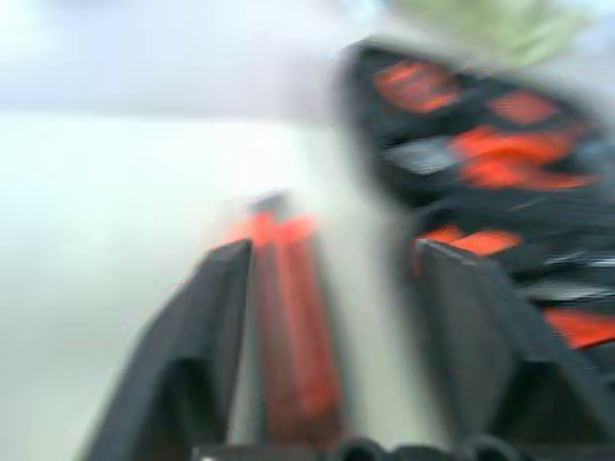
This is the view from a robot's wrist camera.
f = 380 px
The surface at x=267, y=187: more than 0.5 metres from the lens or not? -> no
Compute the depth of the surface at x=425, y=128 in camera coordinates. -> roughly 24.2 centimetres
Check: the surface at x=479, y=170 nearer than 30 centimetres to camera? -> yes
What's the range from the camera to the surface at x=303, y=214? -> roughly 18.6 centimetres
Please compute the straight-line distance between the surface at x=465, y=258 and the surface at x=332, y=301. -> roughly 8.6 centimetres
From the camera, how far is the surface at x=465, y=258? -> roughly 8.4 centimetres
